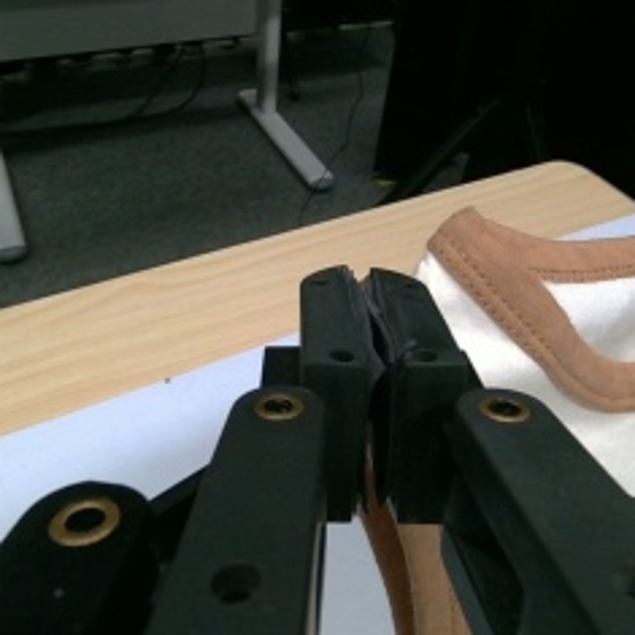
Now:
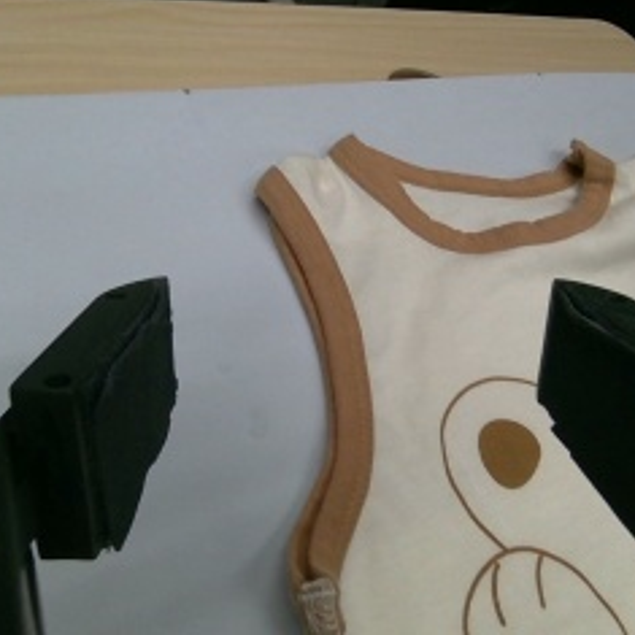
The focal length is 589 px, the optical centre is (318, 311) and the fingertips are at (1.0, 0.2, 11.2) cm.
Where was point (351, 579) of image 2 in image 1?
out of view
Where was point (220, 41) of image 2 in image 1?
[199, 299]
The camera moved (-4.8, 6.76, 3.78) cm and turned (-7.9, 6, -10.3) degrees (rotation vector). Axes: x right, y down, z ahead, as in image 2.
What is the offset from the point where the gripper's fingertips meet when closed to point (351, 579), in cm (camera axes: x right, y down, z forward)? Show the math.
Same point in image 1: out of view, so can't triangulate
Depth by eye ≈ 15.1 cm
Right of the camera = (x - centre x) · depth / focal length = (351 - 318) · 15.1 / 589 = 0.8 cm
Down from the camera = (y - centre y) · depth / focal length = (579 - 311) · 15.1 / 589 = 6.9 cm
Offset = (right, down, depth) - fingertips = (0.8, 6.9, 15.1) - (1.0, 0.2, 11.2) = (-0.2, 6.7, 3.9) cm
If I closed now, would that point be between the fingertips? no
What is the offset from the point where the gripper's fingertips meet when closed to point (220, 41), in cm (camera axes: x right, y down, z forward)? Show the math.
Same point in image 1: (199, 299)
Lens distortion: small
With the camera's turn undone = (199, 299) rotated by (7.9, -6, 10.3) degrees = (143, 188)
Parallax in y = 188 - 41 = 147 px
Pixels from centre = 188 - 311 = -123 px
Depth = (focal length · move down - pixels from centre · move ahead) / parallax = (589 · 6.76 - (-123) · 3.78) / 147 = (3981.64 - (-464.94)) / 147 = 4446.58 / 147 = 30.2 cm
Right of the camera = (x - centre x) · depth / focal length = (220 - 318) · 30.2 / 589 = -5.0 cm
Down from the camera = (y - centre y) · depth / focal length = (41 - 311) · 30.2 / 589 = -13.8 cm
Offset = (right, down, depth) - fingertips = (-5.0, -13.8, 30.2) - (1.0, 0.2, 11.2) = (-6.0, -14.0, 19.0) cm
If I closed now, would that point be between the fingertips? no
